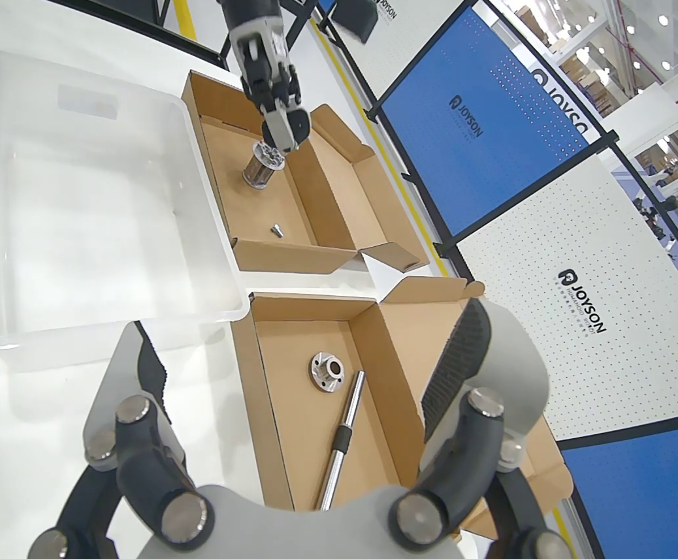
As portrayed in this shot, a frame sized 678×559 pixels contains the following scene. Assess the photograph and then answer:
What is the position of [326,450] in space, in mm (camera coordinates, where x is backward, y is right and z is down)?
(-363, -16, 201)

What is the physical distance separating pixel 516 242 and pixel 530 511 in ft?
7.518

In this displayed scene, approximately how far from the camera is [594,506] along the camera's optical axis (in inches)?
63.59

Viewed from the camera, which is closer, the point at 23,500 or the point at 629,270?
the point at 23,500

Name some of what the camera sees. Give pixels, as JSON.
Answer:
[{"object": "clear plastic tray", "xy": [39, 206]}]

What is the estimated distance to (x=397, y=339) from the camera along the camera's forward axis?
1.444 ft

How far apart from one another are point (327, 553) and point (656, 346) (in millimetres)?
2143

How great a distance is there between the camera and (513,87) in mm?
2045

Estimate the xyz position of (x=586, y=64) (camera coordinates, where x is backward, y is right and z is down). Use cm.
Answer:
(-353.9, 280.4, -242.0)

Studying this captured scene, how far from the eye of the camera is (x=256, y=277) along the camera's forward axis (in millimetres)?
458

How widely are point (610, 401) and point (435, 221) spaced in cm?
149.5

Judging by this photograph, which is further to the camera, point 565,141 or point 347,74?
point 347,74

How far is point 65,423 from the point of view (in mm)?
233

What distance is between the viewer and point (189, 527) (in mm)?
51

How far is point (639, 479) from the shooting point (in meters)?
1.498

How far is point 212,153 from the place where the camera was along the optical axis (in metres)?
0.499

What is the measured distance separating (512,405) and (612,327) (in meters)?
2.108

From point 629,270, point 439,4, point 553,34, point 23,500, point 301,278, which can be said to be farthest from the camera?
point 553,34
